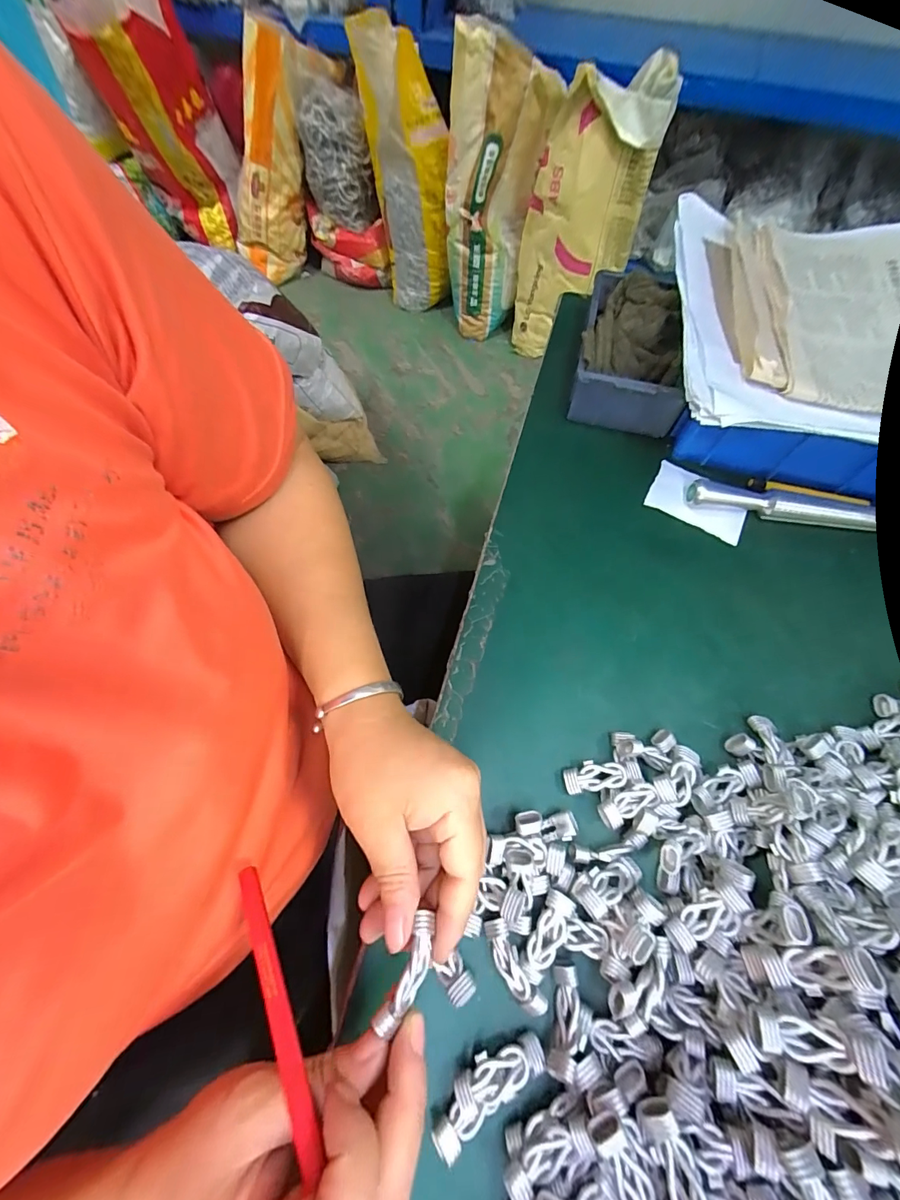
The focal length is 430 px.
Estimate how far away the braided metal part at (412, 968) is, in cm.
18.9
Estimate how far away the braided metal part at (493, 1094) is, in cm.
21.2
